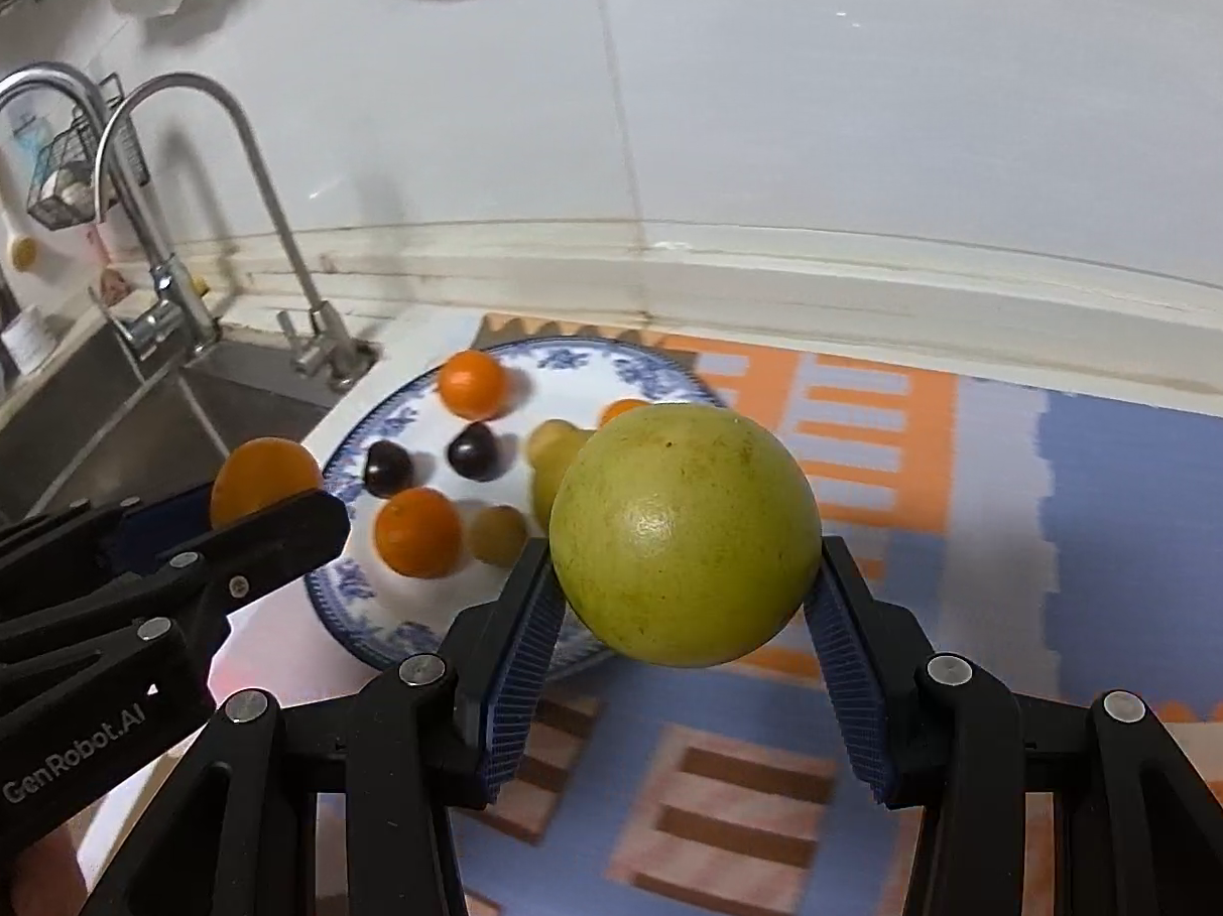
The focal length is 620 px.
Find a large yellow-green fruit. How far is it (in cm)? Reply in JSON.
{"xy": [685, 533], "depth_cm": 8.8}
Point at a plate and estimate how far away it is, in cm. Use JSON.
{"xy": [353, 586], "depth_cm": 23.9}
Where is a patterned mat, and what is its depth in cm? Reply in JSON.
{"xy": [1128, 546], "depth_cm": 21.4}
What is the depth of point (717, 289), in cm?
36.1
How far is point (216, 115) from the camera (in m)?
0.423
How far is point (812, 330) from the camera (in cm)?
35.5
